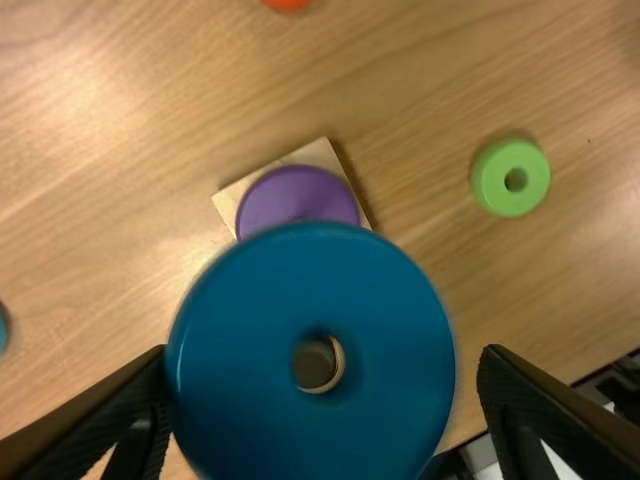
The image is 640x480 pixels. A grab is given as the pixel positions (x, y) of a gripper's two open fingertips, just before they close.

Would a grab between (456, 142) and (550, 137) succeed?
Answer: No

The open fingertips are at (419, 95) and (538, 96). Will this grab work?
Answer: No

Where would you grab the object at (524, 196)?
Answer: [[491, 226], [516, 125]]

